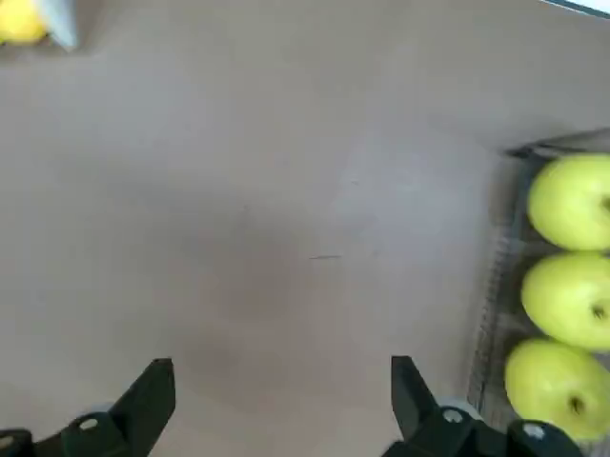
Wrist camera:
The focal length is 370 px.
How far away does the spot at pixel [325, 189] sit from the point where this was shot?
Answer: About 510 millimetres
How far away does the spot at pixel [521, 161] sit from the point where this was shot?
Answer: About 478 millimetres
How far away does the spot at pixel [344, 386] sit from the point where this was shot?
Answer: About 522 millimetres
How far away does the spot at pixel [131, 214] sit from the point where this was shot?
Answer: About 541 millimetres
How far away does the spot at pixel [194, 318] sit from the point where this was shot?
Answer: About 539 millimetres
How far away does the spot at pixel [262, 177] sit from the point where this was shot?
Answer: About 518 millimetres
